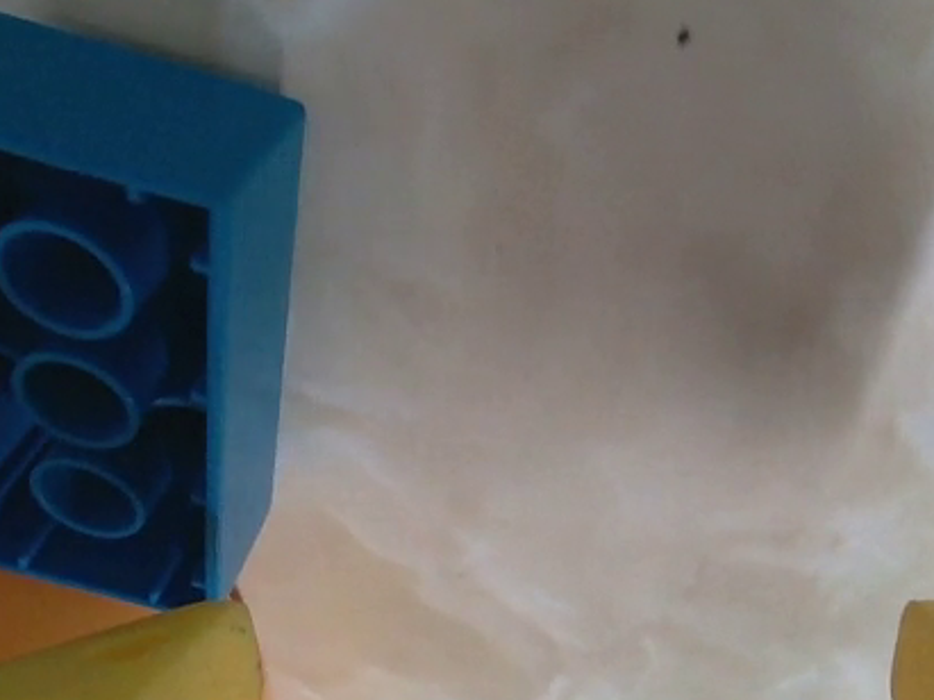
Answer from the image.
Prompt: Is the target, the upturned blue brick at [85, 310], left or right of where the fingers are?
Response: Left.

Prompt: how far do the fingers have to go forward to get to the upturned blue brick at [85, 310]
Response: 0.3 in.

